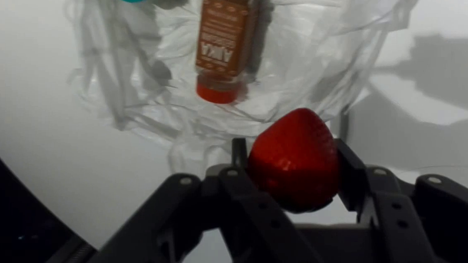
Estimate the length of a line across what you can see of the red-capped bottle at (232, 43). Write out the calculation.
Actual size ≈ 5.2 cm
Opposite edges: (198, 35), (251, 48)
Size in pixels = sqrt((251 - 198)^2 + (48 - 35)^2) = 55 px
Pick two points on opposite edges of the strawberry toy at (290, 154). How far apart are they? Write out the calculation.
Actual size ≈ 4.4 cm
Opposite edges: (269, 127), (329, 202)
Size in pixels = sqrt((329 - 269)^2 + (202 - 127)^2) = 96 px
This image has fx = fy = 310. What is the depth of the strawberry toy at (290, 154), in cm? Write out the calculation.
Distance from the camera = focal length * actual size / size in pixels = 310 * 4.4 / 96 = 14.2 cm
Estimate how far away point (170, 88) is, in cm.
35.4
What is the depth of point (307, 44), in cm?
28.0
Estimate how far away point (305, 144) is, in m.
0.14
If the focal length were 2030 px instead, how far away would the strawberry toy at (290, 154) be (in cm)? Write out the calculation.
Distance from the camera = focal length * actual size / size in pixels = 2030 * 4.4 / 96 = 93.0 cm
